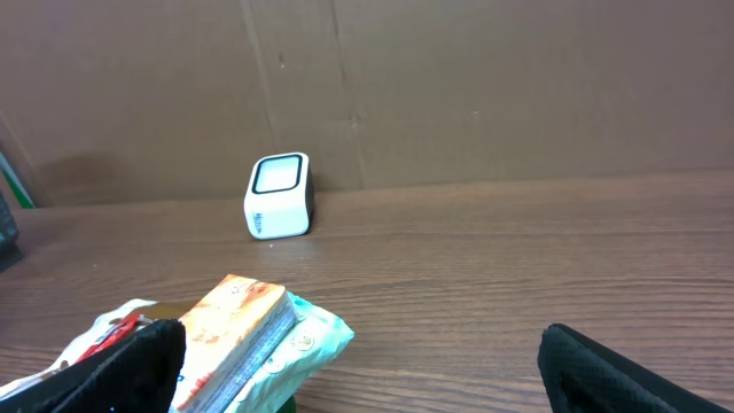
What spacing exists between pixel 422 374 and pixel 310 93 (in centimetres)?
45.9

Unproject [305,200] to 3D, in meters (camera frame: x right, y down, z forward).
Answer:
(-0.082, -0.007, 0.525)

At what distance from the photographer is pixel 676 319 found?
0.304 meters

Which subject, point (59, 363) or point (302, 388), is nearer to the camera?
point (302, 388)

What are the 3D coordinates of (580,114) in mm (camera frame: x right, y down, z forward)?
(308, -129, 525)

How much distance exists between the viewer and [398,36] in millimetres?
532

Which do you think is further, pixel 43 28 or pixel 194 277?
pixel 43 28

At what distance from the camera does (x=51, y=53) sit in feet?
2.224

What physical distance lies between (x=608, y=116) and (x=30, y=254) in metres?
0.935

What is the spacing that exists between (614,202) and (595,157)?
94 mm

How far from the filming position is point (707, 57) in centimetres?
46.3

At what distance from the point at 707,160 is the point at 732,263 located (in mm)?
241

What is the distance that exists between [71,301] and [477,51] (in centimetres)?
63.2

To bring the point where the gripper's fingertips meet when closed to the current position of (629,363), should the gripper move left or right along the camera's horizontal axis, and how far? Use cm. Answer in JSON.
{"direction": "right", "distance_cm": 5.1}

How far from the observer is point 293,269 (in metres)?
0.461

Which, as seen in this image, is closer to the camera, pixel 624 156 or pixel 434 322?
pixel 434 322

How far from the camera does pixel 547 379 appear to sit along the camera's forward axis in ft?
0.299

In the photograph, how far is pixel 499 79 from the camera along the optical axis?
20.79 inches

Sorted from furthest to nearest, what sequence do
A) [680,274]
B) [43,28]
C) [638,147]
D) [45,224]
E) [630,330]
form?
[45,224]
[43,28]
[638,147]
[680,274]
[630,330]

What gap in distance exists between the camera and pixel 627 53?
47.9 cm

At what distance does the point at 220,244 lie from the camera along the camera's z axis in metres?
0.547

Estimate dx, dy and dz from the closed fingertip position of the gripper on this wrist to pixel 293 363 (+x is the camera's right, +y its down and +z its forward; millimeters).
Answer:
(-37, 47, 98)

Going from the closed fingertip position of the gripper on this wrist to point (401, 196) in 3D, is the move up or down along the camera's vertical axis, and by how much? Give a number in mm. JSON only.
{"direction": "up", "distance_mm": 48}

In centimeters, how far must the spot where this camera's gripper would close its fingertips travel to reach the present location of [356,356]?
24.8

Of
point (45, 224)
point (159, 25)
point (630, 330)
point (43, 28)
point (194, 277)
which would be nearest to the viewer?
point (630, 330)

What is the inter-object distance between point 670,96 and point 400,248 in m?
0.413

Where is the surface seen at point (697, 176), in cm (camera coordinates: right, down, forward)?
(46.2, -4.0, 50.9)
